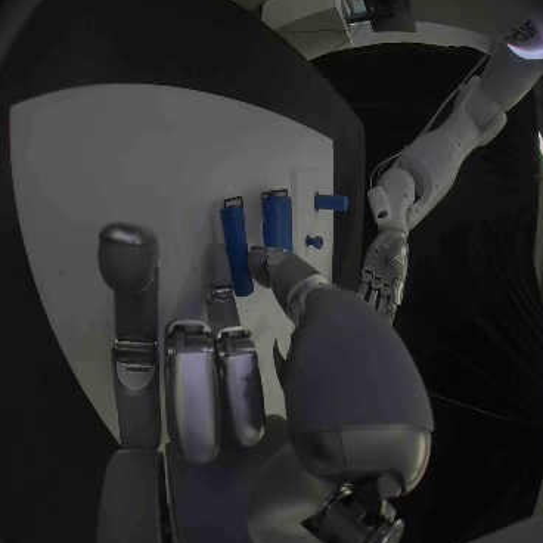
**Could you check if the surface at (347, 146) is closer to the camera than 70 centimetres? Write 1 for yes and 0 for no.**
1

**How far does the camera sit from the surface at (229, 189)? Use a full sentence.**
The z-distance from the camera to the surface at (229, 189) is 14.7 centimetres.

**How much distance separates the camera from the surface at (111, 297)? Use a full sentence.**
The depth of the surface at (111, 297) is 8.4 centimetres.

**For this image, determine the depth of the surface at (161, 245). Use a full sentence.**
From where the picture was taken, the surface at (161, 245) is about 10.7 centimetres away.

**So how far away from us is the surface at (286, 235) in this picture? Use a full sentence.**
The surface at (286, 235) lies at roughly 16.6 centimetres from the camera.

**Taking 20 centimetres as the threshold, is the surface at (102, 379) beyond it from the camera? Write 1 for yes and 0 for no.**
0

